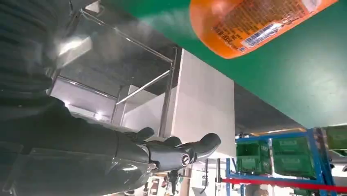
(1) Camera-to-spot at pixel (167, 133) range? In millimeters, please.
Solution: 1014 mm.
